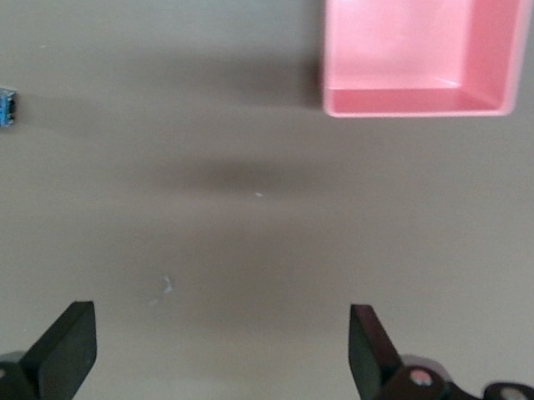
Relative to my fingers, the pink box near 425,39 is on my right.
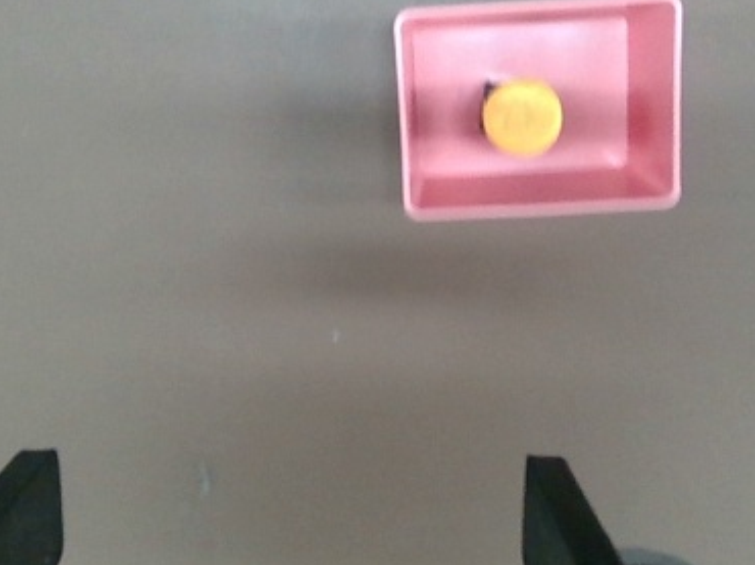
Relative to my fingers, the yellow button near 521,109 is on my right.
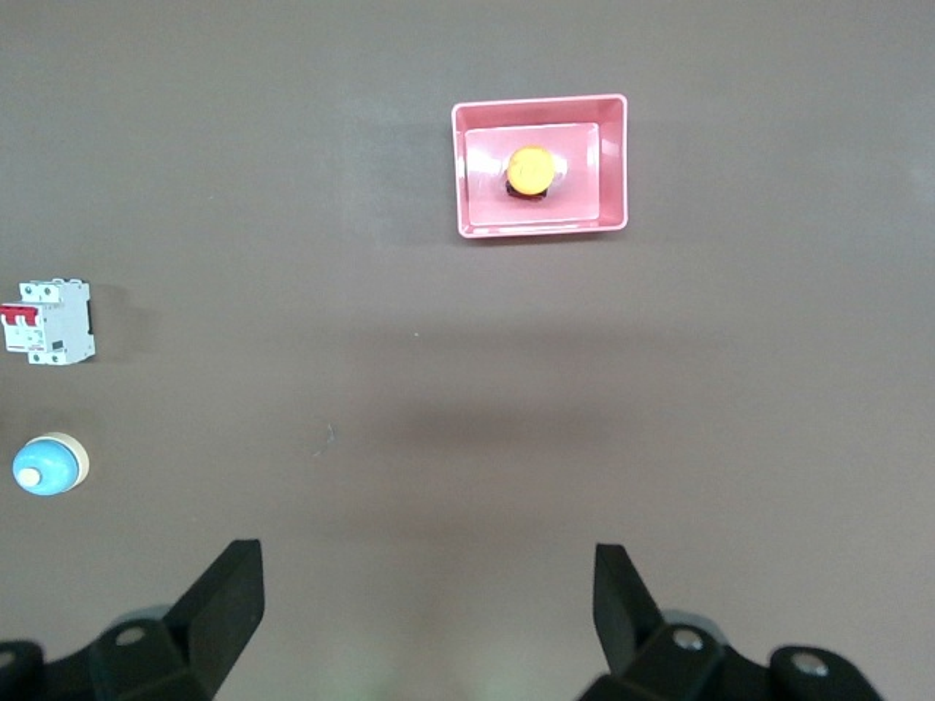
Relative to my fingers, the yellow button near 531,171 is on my right.
